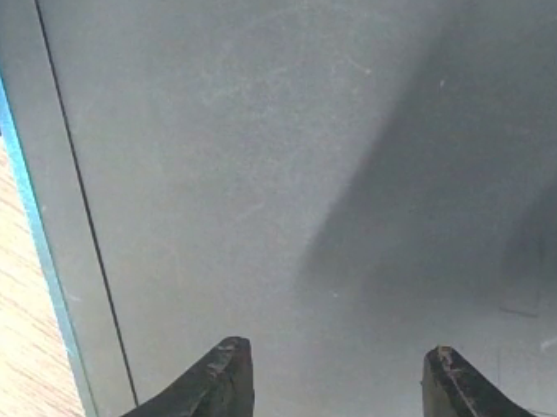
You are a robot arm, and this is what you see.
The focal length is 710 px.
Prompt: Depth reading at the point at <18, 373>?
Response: 28.5 cm

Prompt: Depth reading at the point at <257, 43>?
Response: 15.5 cm

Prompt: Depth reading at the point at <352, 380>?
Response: 17.8 cm

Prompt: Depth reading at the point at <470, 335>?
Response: 16.2 cm

